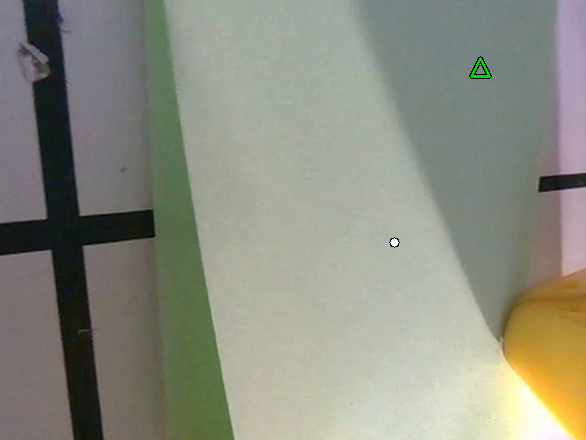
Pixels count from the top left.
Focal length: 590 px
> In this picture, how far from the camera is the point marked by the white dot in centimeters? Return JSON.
{"estimate_cm": 11.5}
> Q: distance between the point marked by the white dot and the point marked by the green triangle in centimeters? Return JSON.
{"estimate_cm": 4.3}
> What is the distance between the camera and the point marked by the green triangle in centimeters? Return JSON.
{"estimate_cm": 12.4}
